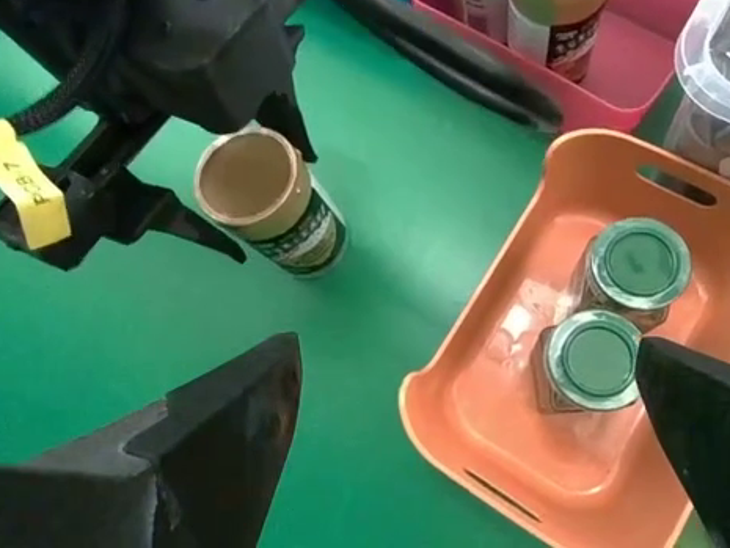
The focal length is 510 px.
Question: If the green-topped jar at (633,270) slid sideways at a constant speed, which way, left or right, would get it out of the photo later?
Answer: Left.

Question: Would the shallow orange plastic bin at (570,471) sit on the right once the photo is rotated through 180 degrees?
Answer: No.

